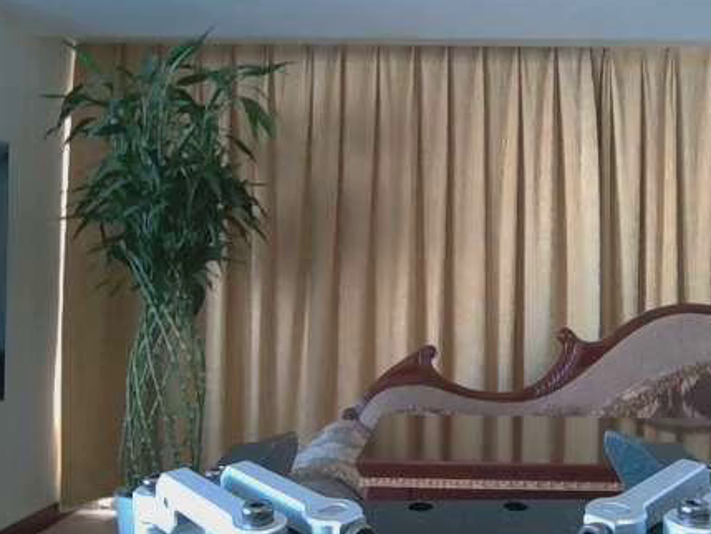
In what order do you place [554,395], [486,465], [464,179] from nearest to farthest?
[486,465]
[554,395]
[464,179]

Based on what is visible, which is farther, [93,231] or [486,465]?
[93,231]

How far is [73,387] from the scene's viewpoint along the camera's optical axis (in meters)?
3.33

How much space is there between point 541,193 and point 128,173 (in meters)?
1.85

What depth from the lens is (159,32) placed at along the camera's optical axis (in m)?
3.13

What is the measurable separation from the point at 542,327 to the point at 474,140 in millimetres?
979

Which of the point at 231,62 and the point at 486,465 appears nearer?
the point at 486,465

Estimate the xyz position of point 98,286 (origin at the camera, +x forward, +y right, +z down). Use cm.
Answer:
(322.8, -120.9, 9.5)

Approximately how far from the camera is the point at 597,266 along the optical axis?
3.06m

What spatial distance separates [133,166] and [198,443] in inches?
43.47

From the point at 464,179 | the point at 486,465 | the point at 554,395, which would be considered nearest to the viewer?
the point at 486,465

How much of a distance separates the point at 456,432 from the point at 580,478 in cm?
31.1

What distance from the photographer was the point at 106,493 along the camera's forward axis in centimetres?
326.1

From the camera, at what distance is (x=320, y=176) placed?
3292 millimetres

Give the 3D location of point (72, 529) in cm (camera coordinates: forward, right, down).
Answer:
(309.6, -130.1, 121.8)

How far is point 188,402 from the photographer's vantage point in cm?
265.5

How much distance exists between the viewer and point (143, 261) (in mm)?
2591

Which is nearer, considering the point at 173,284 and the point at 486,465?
the point at 486,465

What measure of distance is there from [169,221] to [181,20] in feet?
3.27

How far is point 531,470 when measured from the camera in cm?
101.7

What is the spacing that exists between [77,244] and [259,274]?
0.91 meters

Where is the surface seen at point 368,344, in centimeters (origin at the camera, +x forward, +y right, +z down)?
(322.0, 7.2, 38.2)

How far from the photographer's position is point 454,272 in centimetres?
318.1
